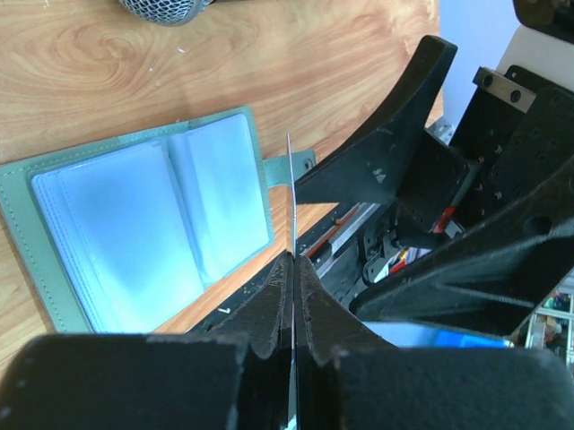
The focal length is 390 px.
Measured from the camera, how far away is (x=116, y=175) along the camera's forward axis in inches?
7.41

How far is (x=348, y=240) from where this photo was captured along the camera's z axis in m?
0.418

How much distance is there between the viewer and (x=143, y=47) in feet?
0.672

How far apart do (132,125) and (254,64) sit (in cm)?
10.7

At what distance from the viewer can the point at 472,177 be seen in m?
0.206

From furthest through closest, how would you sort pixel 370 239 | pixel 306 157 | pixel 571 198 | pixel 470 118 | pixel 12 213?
pixel 370 239
pixel 306 157
pixel 470 118
pixel 12 213
pixel 571 198

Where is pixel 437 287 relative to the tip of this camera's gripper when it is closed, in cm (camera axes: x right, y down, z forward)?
(5.9, 1.1, 0.9)

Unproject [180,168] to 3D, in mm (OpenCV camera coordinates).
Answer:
(-59, -26, 219)

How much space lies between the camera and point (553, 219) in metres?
0.139

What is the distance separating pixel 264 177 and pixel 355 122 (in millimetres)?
163

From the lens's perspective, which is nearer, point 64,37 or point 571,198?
point 571,198

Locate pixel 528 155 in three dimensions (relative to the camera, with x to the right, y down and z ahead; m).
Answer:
(0.110, -0.027, 0.172)

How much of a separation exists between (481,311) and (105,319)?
7.08 inches

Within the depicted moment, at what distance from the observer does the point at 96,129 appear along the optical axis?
0.621ft

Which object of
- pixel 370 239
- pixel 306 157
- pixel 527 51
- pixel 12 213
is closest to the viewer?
pixel 12 213

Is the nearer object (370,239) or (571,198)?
(571,198)

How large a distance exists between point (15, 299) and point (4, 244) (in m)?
0.025

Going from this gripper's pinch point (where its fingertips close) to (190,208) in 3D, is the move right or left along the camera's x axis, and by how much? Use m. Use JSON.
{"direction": "left", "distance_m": 0.059}

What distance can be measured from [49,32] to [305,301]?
16.4cm

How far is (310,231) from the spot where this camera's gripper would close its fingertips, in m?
0.209

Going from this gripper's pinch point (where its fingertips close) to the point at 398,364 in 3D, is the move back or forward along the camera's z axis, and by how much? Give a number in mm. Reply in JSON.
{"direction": "back", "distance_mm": 117}

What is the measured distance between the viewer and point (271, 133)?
0.967ft

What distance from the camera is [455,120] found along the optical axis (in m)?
0.695

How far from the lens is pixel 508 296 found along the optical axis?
0.162m

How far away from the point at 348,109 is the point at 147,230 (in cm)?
25.4

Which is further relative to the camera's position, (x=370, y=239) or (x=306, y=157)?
(x=370, y=239)

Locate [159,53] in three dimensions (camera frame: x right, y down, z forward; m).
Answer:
(-0.069, -0.088, 0.213)
